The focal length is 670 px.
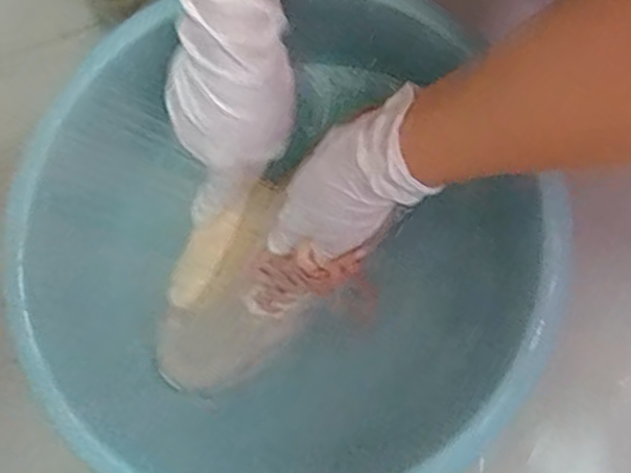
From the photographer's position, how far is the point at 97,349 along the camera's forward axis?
1.582 ft

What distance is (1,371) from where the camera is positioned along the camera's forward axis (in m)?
0.590

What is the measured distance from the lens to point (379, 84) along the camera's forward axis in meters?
0.512

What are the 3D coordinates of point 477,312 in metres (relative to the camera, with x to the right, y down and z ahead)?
(0.116, 0.053, 0.471)

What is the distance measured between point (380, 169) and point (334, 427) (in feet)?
0.665

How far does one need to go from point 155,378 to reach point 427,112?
0.900ft

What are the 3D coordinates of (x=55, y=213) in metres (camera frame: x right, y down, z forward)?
(-0.159, -0.017, 0.451)

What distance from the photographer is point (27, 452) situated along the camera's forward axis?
579mm

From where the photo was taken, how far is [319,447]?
0.475 m

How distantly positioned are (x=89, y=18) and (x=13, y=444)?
348 millimetres

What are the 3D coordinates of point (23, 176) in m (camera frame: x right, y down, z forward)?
(-0.173, -0.039, 0.436)

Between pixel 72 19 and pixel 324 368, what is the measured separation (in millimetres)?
363

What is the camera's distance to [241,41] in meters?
0.371

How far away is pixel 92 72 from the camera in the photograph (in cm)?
43.8

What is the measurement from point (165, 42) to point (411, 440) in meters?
0.308

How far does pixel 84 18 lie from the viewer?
592 millimetres

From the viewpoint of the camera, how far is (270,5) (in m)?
0.367

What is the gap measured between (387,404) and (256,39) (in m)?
0.260
